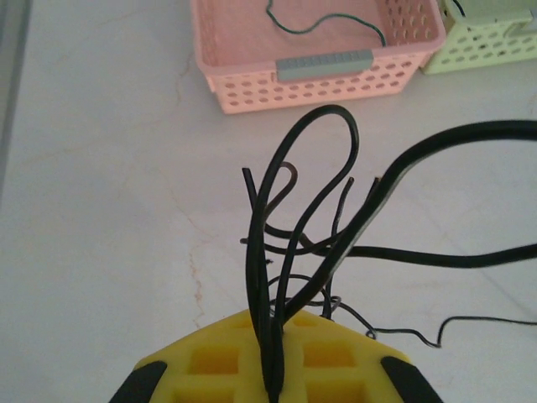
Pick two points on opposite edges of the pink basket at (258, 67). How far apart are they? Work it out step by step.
True size ≈ 20.0 cm
Edge pixels: (196, 56), (430, 56)
Size in pixels = 430 - 196 = 234 px
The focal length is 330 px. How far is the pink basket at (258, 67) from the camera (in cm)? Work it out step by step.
Distance = focal length · true size / size in pixels = 330 · 20.0 / 234 = 28.2 cm
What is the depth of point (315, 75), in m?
0.274
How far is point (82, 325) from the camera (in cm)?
29.3
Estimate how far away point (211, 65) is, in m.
0.323
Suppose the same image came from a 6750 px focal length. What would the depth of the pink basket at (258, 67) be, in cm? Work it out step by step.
Distance = focal length · true size / size in pixels = 6750 · 20.0 / 234 = 576.9 cm
